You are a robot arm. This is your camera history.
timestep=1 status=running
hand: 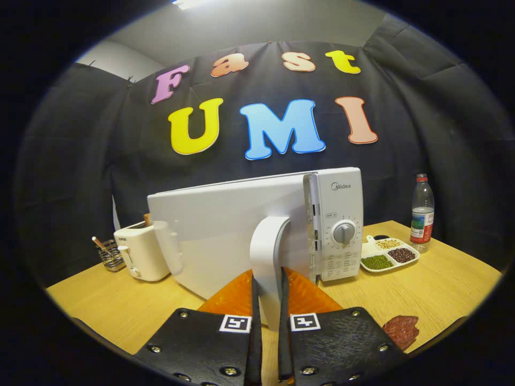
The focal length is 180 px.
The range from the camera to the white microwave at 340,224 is 24.9 cm.
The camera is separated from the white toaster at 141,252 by 33.3 cm.
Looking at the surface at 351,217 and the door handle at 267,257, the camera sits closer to the door handle at 267,257.
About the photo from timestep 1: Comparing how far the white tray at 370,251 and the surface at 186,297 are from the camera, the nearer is the surface at 186,297.
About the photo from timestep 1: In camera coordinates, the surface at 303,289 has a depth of 8.8 cm.
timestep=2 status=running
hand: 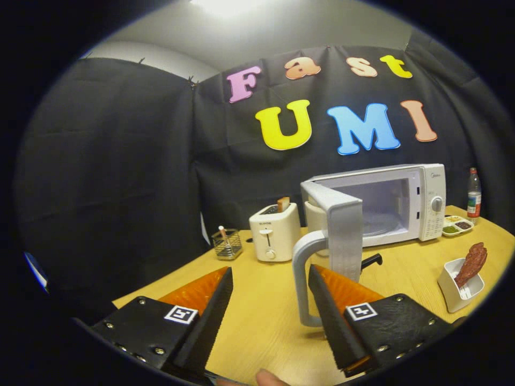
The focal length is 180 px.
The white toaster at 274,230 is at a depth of 47.0 cm.
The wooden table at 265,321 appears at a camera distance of 24.0 cm.
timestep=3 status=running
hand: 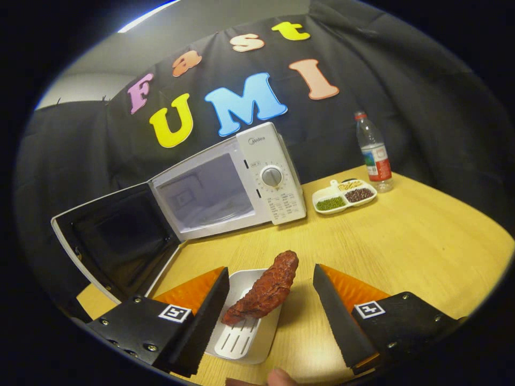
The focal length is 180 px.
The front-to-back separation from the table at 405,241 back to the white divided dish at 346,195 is 20.0 cm.
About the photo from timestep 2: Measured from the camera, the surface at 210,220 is 107.7 cm away.
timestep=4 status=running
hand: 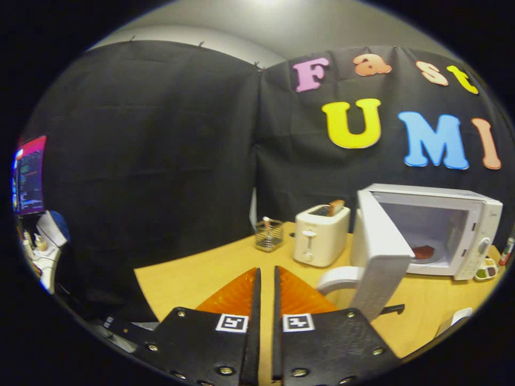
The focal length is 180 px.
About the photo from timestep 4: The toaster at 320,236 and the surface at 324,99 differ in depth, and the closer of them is the toaster at 320,236.
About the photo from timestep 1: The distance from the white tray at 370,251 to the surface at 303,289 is 35.7 cm.
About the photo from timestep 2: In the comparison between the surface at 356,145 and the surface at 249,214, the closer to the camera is the surface at 356,145.
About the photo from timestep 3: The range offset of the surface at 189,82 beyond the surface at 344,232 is 48.6 cm.
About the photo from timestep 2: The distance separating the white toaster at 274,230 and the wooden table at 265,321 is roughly 28.0 cm.
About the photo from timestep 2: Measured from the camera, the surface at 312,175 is 83.4 cm away.
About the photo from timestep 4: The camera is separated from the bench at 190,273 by 43.4 cm.
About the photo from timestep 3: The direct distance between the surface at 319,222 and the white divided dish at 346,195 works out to 10.3 cm.
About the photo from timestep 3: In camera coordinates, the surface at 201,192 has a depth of 42.3 cm.
